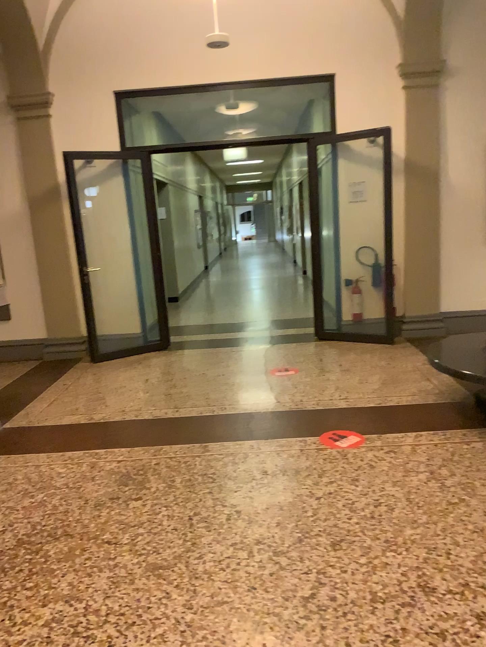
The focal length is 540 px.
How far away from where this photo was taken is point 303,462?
129 inches

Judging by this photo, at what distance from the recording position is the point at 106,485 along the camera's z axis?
10.3 feet

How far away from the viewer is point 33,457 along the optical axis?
3582 mm

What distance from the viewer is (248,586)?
2195 mm

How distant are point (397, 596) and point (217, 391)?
274cm

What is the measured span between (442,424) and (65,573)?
2.54m

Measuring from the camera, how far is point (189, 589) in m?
2.20

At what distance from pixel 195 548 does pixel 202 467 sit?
0.83m

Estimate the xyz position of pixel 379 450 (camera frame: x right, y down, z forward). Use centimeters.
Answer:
(86, 84, 336)

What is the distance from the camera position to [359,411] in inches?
157

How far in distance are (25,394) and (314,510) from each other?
328cm

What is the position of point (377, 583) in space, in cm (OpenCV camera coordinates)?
(54, 108, 216)

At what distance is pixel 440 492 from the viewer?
2805 millimetres

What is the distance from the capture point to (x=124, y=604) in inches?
84.3

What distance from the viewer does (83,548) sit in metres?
2.52

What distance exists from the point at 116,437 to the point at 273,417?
3.78 feet

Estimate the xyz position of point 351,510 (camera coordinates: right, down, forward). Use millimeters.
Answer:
(552, 977, 2699)
